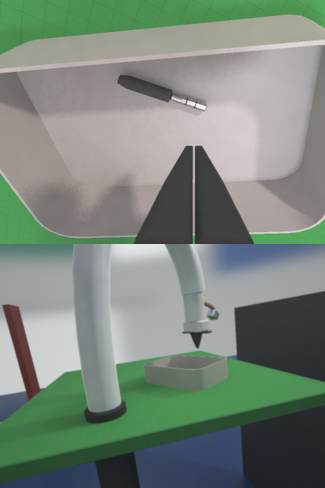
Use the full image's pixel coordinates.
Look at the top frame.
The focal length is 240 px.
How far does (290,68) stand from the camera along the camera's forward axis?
0.551ft

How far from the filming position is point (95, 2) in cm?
16.9

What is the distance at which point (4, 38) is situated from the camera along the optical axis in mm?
196

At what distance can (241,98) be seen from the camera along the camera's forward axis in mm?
189

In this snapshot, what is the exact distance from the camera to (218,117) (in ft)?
0.663

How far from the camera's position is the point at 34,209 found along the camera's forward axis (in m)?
0.219

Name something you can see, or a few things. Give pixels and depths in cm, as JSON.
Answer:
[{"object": "bin", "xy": [132, 141], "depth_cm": 23.1}, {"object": "plug", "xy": [158, 92], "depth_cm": 18.6}]

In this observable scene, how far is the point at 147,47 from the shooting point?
0.136 m

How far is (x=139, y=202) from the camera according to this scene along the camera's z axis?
0.248 meters
